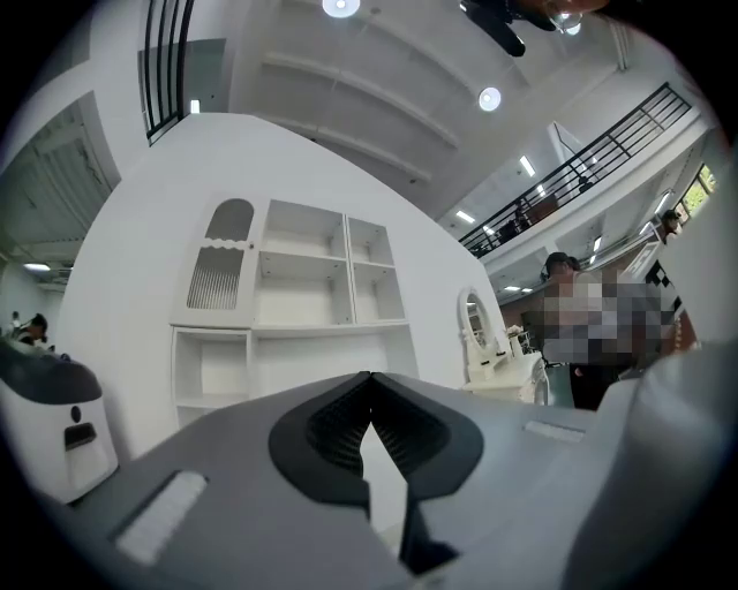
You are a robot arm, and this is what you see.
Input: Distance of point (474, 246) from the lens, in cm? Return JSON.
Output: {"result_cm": 434.1}
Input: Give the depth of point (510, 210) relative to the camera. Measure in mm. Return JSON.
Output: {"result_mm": 3567}
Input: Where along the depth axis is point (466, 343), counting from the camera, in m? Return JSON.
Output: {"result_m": 1.375}
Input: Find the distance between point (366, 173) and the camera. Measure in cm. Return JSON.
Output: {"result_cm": 162.4}
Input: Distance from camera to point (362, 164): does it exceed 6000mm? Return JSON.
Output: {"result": false}
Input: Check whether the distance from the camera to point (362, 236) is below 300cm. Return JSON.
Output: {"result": true}
